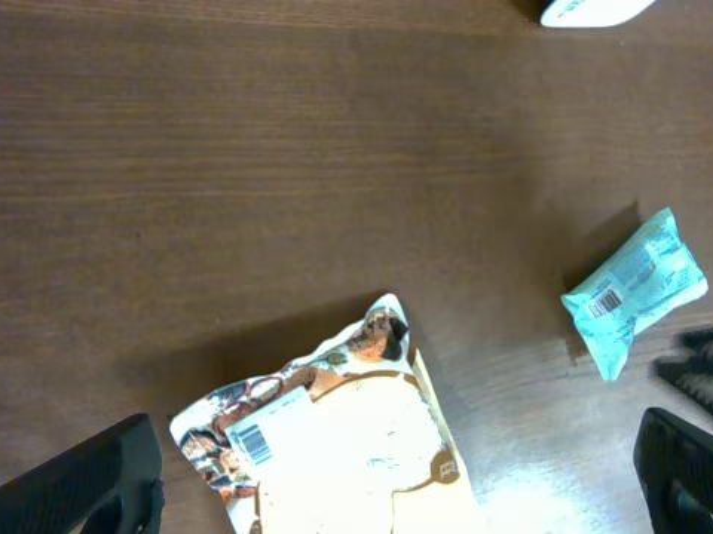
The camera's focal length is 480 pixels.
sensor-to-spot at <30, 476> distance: 7.3 centimetres
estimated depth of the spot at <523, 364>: 35.7 centimetres
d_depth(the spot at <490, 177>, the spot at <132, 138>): 6.0 centimetres
